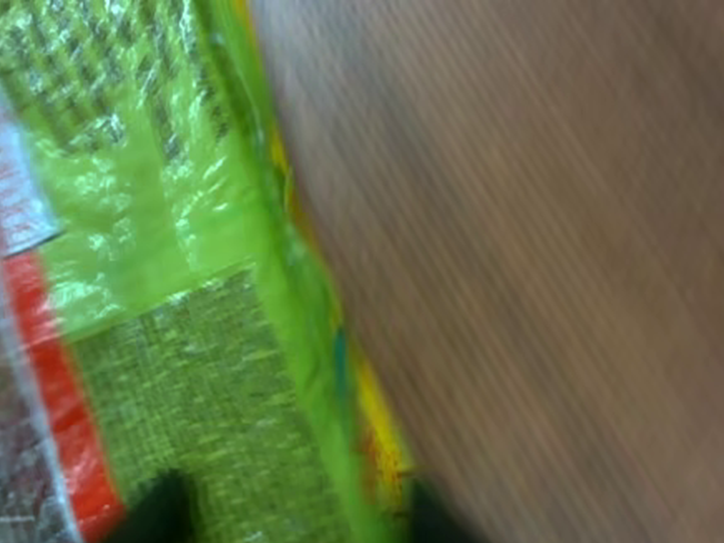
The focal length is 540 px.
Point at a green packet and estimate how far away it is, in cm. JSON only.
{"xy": [102, 97], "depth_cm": 9.6}
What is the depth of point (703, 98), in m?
0.112
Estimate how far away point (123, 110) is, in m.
0.095
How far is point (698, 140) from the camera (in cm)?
11.2
